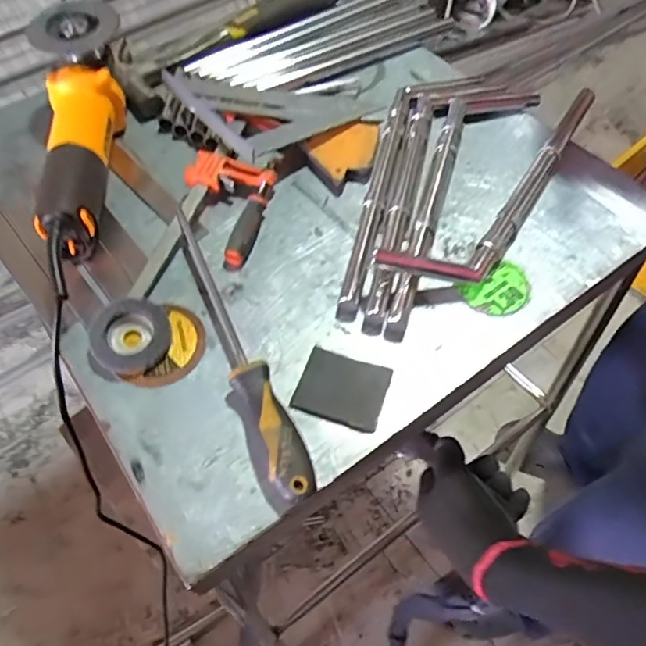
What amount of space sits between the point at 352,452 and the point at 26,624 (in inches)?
43.76

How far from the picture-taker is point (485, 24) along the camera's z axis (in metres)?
2.35

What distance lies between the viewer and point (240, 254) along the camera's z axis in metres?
0.52

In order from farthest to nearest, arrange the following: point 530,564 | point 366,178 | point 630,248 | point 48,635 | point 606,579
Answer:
point 48,635, point 366,178, point 630,248, point 530,564, point 606,579

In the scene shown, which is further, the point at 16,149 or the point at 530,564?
the point at 16,149

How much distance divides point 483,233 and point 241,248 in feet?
0.77

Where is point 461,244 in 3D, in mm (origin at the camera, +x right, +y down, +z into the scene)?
(133, -76, 532)

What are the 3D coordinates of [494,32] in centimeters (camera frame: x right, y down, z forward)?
(72.3, -122.3, 233.6)

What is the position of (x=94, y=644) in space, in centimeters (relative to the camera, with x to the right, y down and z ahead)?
(-46.9, 66.1, 113.4)

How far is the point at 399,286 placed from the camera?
1.617ft

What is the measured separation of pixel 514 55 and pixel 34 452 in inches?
88.27

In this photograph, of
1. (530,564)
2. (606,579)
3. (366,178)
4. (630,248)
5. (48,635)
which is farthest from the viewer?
(48,635)

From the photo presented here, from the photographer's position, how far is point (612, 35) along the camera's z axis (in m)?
2.37

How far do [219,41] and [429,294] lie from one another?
451mm

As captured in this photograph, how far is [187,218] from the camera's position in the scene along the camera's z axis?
1.795 ft

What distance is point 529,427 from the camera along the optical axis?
898 millimetres

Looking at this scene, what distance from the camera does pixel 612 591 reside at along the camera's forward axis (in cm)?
38.2

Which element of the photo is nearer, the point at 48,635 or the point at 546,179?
the point at 546,179

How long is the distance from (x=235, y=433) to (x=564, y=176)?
0.41m

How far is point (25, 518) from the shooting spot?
50.10 inches

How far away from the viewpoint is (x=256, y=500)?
0.40m

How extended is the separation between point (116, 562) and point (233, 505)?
97.2 cm

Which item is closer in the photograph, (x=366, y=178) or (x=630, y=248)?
(x=630, y=248)
